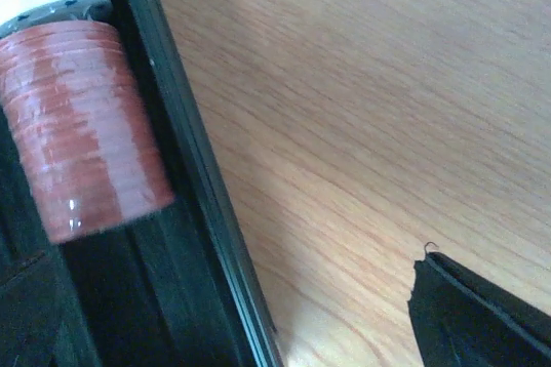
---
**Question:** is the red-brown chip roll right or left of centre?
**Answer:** Left

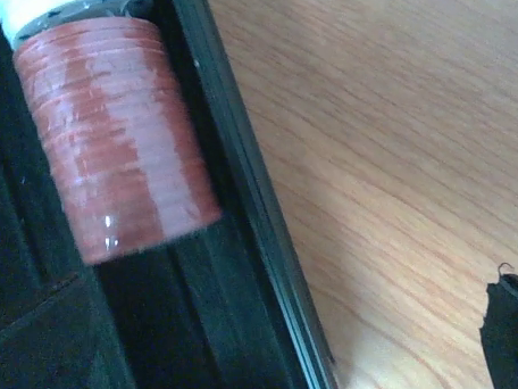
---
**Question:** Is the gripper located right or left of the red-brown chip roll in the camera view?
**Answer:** Right

